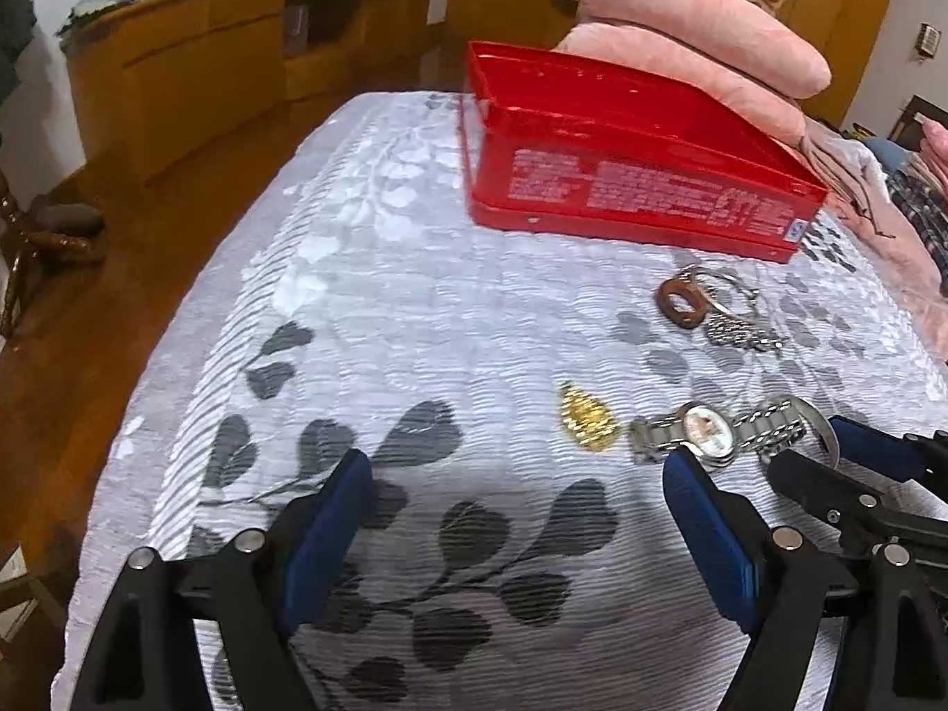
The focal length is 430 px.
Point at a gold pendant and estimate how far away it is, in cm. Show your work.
Position in the image: (585, 416)
Edge pixels: (560, 389), (611, 446)
Span in the image = sqrt((611 - 560)^2 + (446 - 389)^2) = 76 px
True span ≈ 2.9 cm
Distance from the camera = focal length * true span / span in the image = 430 * 2.9 / 76 = 16.4 cm
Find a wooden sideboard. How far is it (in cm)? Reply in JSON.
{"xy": [205, 90], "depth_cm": 98.5}
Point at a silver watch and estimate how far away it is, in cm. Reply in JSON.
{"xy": [770, 428], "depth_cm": 16.1}
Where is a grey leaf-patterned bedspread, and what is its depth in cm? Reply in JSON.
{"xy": [518, 608], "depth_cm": 10.4}
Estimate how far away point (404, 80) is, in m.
1.87
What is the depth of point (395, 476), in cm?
12.6
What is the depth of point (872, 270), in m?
0.33
